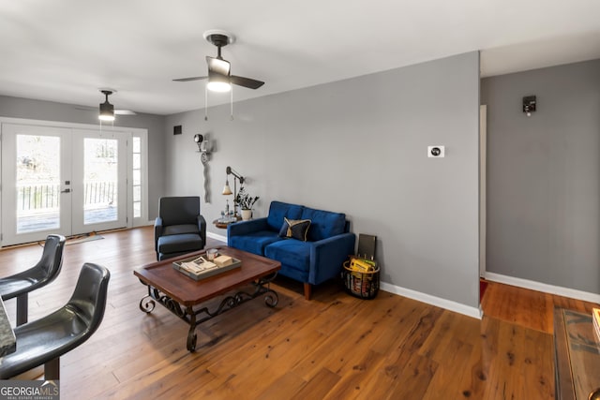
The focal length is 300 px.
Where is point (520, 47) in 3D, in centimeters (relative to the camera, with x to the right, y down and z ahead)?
(197, -137, 271)

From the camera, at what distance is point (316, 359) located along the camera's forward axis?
225 centimetres

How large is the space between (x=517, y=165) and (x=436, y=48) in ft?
5.66

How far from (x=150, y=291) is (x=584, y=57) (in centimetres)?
479

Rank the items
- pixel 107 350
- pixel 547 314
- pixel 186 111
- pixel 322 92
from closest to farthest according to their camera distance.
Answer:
pixel 107 350 → pixel 547 314 → pixel 322 92 → pixel 186 111

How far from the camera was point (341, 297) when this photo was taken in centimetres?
329

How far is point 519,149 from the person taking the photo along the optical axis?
3420mm

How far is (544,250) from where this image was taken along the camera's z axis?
3361mm

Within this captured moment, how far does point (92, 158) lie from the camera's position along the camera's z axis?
5883 millimetres

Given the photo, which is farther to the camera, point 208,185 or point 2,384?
point 208,185

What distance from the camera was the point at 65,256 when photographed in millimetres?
4566

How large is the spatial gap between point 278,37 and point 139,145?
5206 millimetres

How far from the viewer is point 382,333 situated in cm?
258

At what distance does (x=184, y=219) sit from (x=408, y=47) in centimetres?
371

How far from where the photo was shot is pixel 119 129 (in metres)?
6.20

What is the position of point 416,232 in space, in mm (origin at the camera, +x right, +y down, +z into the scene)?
(1248, 351, 3240)

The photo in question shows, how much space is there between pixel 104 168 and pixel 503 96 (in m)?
6.79

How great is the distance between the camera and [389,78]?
3342 mm

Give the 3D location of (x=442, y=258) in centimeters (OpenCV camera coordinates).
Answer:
(145, 59, 309)

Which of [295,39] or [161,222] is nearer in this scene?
[295,39]

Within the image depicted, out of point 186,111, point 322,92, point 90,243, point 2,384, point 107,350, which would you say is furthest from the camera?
point 186,111

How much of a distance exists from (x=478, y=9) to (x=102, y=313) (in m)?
3.00
